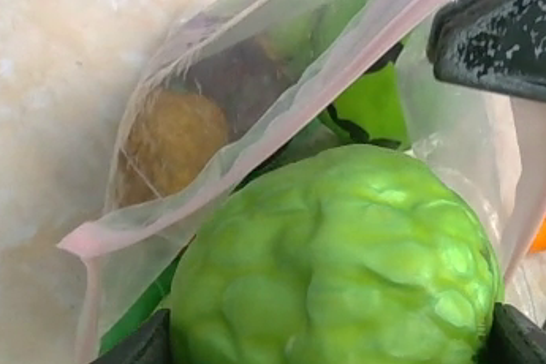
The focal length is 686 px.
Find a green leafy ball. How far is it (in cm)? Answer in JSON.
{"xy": [334, 324], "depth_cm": 11.3}
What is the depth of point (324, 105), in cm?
14.4
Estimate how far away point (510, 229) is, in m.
0.197
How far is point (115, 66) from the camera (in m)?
0.384
